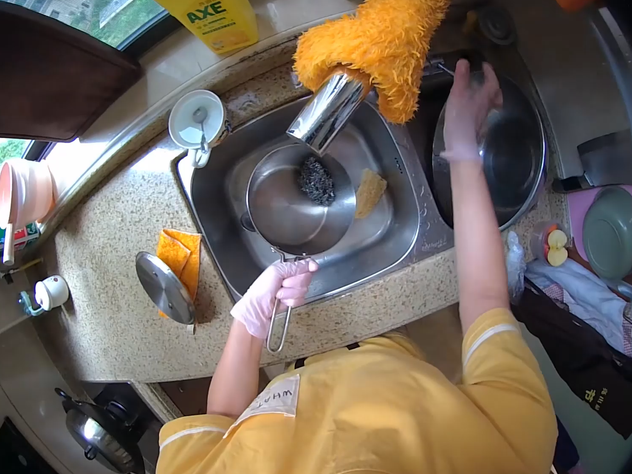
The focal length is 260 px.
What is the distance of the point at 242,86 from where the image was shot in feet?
1.368

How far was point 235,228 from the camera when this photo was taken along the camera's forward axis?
0.640 meters

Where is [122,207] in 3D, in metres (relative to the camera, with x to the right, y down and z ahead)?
(-0.436, -0.071, 0.471)

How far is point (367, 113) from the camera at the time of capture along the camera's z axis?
576 mm

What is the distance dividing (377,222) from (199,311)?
472mm

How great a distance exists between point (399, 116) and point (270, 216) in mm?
371

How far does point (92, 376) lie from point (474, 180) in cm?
127.2

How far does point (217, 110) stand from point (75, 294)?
71.7cm

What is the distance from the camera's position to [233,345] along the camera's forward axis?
0.359m

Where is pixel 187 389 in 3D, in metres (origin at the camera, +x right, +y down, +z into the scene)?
(-0.467, 0.573, 0.766)

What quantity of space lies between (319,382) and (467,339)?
0.197 metres

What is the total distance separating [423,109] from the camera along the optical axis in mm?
550

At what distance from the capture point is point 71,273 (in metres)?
0.523

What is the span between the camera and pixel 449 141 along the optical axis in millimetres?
298

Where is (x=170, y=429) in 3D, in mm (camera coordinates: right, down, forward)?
(-195, 272, 247)

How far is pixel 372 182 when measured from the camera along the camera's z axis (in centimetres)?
59.2

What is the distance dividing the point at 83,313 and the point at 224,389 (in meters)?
0.635

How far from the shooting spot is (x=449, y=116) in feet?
0.928
